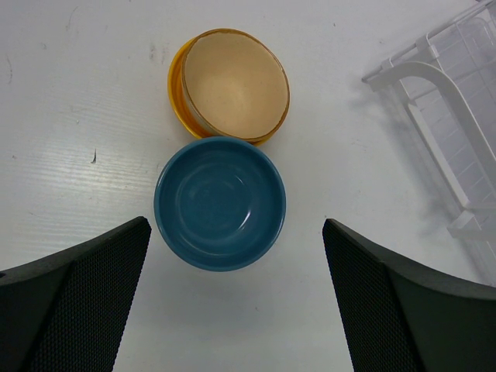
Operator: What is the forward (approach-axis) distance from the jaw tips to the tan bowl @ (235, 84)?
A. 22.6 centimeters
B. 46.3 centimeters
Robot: A
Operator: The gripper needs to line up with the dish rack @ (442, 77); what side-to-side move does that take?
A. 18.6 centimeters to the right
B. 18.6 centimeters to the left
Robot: A
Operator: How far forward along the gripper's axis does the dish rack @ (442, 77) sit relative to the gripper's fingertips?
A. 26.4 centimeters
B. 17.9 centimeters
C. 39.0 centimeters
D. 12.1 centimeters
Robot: B
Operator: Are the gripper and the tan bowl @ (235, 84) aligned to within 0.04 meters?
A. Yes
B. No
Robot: B
